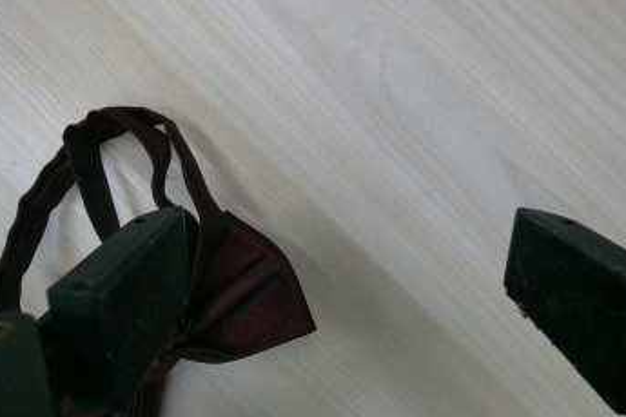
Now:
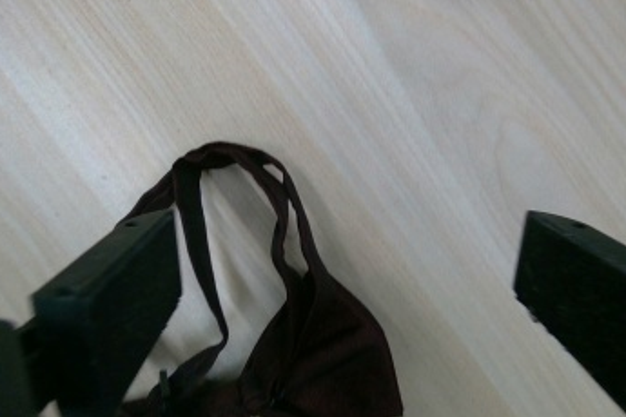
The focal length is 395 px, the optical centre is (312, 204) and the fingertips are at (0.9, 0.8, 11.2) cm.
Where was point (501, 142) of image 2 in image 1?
[385, 65]
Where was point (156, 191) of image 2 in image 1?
[56, 162]
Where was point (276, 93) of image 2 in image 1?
[161, 58]
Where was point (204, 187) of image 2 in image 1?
[106, 156]
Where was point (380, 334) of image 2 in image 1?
[283, 260]
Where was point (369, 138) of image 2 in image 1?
[255, 85]
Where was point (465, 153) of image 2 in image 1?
[350, 82]
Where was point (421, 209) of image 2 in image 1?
[317, 142]
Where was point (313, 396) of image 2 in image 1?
[227, 329]
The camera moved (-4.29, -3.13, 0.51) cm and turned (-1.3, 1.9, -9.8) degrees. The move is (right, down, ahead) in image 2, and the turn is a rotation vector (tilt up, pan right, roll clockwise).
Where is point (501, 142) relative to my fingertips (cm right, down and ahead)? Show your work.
Same point in image 1: (385, 65)
Lens distortion: small
With the camera's turn undone = (385, 65) rotated by (1.3, -1.9, 9.8) degrees = (395, 69)
Disparity in x = 395 - 501 = -106 px
Pixels from centre = 395 - 312 = 83 px
Depth = (focal length * move right - pixels from centre * move ahead) / disparity = (395 * (-4.29) - 83 * 0.51) / (-106) = (-1694.55 - 42.33) / (-106) = -1736.88 / (-106) = 16.4 cm
Right of the camera = (x - centre x) * depth / focal length = (501 - 312) * 16.4 / 395 = 7.8 cm
Down from the camera = (y - centre y) * depth / focal length = (142 - 204) * 16.4 / 395 = -2.6 cm
From the fingertips = (right, down, depth) - fingertips = (7.8, -2.6, 16.4) - (0.9, 0.8, 11.2) = (6.9, -3.4, 5.2) cm
Between the fingers? no
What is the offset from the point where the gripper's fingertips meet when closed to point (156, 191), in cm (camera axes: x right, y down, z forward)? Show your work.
Same point in image 1: (56, 162)
Lens distortion: small
With the camera's turn undone = (56, 162) rotated by (1.3, -1.9, 9.8) degrees = (48, 107)
Disparity in x = 48 - 156 = -108 px
Pixels from centre = 48 - 312 = -264 px
Depth = (focal length * move right - pixels from centre * move ahead) / disparity = (395 * (-4.29) - (-264) * 0.51) / (-108) = (-1694.55 - (-134.64)) / (-108) = -1559.91 / (-108) = 14.4 cm
Right of the camera = (x - centre x) * depth / focal length = (156 - 312) * 14.4 / 395 = -5.7 cm
Down from the camera = (y - centre y) * depth / focal length = (191 - 204) * 14.4 / 395 = -0.5 cm
From the fingertips = (right, down, depth) - fingertips = (-5.7, -0.5, 14.4) - (0.9, 0.8, 11.2) = (-6.6, -1.3, 3.2) cm
Between the fingers? no
